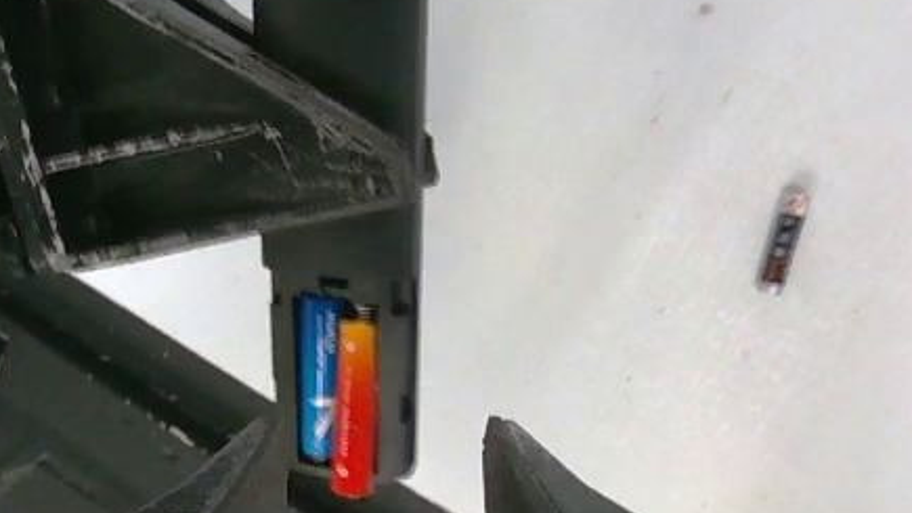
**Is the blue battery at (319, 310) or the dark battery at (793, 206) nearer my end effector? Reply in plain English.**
Closest is the blue battery.

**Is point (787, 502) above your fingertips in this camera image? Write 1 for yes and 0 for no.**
0.

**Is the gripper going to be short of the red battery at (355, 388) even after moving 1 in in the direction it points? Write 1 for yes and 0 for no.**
1

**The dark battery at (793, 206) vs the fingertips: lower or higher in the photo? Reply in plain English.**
In the photo, the dark battery at (793, 206) appears higher than the fingertips.

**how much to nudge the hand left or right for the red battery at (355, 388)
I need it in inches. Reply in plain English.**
Probably 0.3 in to the left.

